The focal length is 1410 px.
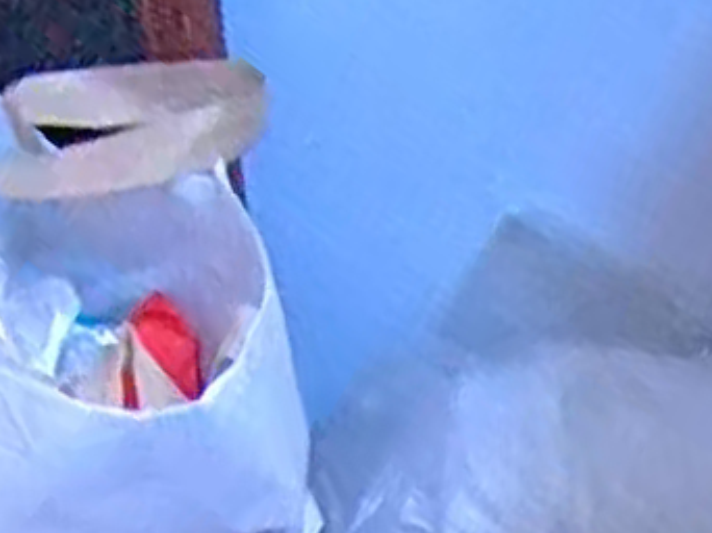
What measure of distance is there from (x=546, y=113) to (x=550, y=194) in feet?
0.152

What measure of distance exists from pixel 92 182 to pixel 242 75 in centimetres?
8.1

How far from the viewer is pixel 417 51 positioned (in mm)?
746

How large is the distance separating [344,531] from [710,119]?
30.6 cm

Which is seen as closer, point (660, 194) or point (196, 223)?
point (196, 223)

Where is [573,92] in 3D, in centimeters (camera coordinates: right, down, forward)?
(12.0, -9.6, 77.7)

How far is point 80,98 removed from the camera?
639 millimetres

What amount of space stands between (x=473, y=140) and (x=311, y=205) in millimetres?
97

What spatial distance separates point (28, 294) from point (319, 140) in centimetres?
19.5

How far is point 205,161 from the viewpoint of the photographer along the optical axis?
0.609m

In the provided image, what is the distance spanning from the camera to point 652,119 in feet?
2.572

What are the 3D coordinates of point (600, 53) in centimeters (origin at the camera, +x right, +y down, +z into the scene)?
(13.5, -11.8, 77.4)

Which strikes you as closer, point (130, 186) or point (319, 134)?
point (130, 186)

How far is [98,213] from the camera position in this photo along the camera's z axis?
0.612 meters

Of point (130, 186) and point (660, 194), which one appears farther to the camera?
point (660, 194)

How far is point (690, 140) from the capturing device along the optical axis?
786 millimetres

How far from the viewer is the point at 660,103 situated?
784 millimetres

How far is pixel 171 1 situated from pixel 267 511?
0.779ft

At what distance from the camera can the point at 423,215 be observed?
2.561 feet

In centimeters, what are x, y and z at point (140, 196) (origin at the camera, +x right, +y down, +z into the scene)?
(-9.1, -2.9, 60.3)

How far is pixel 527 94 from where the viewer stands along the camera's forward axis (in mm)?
773
